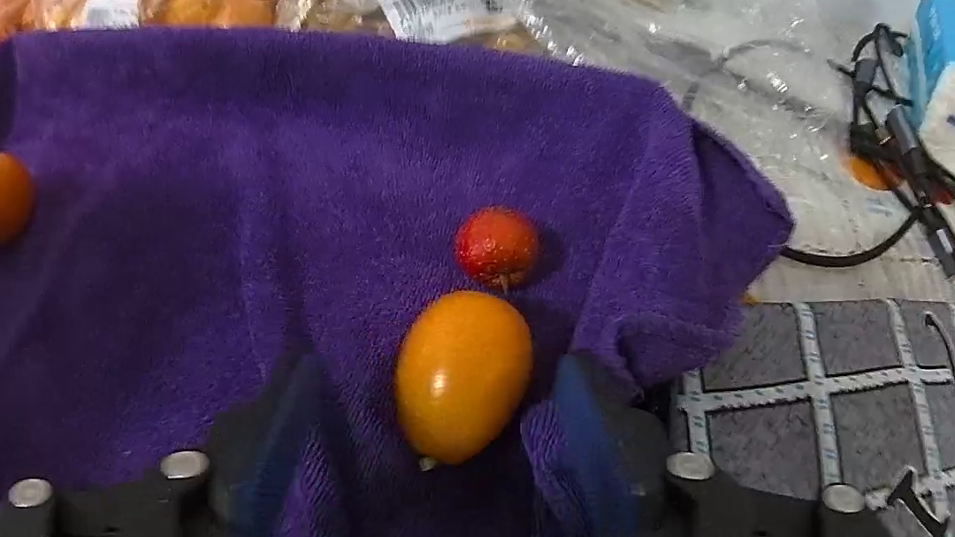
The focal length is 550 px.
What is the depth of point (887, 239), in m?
0.162
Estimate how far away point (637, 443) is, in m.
0.079
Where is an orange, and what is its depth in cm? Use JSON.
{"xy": [462, 363], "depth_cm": 11.8}
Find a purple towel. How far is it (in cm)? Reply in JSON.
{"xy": [241, 195], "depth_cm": 18.3}
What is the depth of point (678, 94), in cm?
20.7
